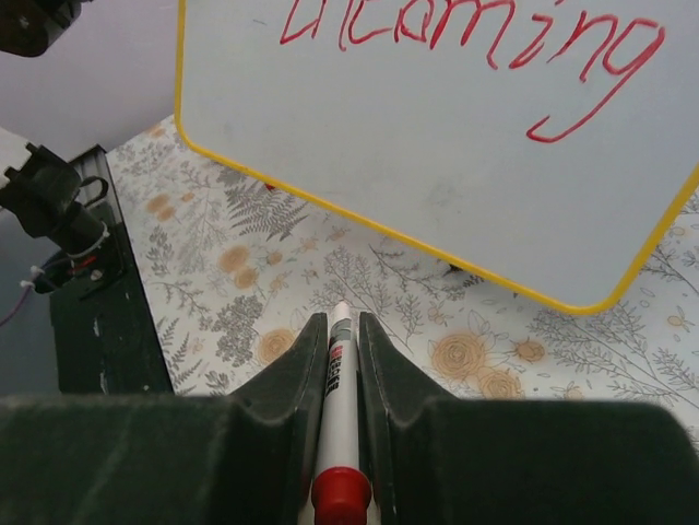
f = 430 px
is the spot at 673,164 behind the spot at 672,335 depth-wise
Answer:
no
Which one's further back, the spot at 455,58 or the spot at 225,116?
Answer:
the spot at 225,116
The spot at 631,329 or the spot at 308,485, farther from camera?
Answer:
the spot at 631,329
